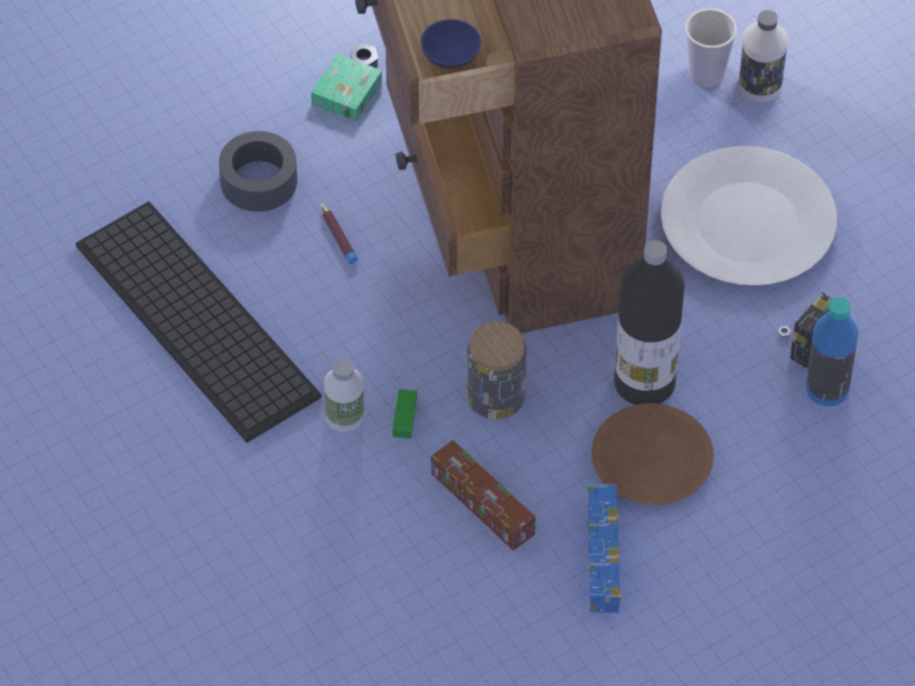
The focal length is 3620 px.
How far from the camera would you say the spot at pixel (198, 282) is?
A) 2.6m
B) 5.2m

B

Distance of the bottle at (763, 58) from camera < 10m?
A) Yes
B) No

A

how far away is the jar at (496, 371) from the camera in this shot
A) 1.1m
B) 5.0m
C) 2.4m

B

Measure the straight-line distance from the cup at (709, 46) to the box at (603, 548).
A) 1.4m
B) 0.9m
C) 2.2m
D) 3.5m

B

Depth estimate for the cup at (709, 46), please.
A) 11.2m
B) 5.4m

B

